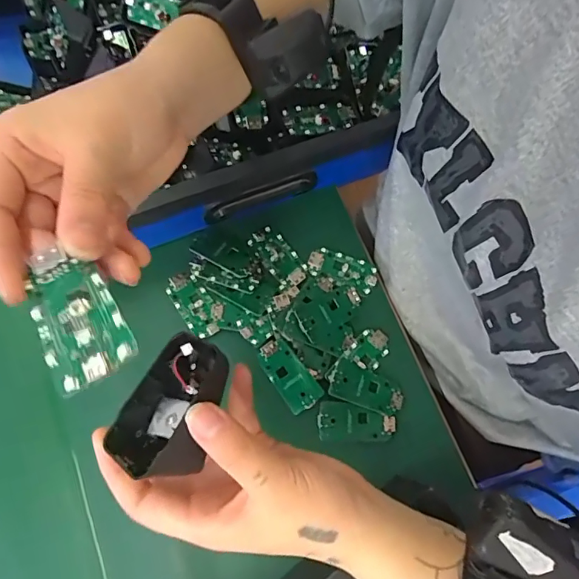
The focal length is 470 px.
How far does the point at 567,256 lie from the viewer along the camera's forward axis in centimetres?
21.9

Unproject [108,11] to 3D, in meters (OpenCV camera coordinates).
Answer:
(-0.178, -0.274, 0.463)

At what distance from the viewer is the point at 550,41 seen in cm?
20.1

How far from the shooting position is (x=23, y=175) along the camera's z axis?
0.210 meters

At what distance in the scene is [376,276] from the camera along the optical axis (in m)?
0.435

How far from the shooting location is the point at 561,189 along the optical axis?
0.721ft

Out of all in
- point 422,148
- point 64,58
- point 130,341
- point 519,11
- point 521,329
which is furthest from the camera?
point 64,58

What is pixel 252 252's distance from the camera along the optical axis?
435mm

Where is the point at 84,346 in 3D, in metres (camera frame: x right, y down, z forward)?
(-0.077, 0.021, 0.176)

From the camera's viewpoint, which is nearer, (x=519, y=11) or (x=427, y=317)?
(x=519, y=11)

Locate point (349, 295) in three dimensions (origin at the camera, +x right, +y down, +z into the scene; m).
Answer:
(0.054, 0.005, 0.425)

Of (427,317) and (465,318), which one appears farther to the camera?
(427,317)

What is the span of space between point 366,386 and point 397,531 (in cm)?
15.7

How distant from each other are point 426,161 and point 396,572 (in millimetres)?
236

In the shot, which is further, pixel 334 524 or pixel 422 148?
pixel 422 148

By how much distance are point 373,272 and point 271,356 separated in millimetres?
124

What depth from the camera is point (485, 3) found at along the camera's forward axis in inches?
8.72

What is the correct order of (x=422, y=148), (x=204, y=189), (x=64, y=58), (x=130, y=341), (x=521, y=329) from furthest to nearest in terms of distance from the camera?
(x=64, y=58) > (x=204, y=189) > (x=422, y=148) > (x=521, y=329) > (x=130, y=341)

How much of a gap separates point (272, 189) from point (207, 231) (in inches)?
2.94

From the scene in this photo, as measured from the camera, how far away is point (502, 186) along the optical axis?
248 mm

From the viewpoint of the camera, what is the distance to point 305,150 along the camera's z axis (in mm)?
386

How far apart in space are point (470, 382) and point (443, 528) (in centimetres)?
20.5

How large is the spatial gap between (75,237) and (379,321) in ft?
0.965
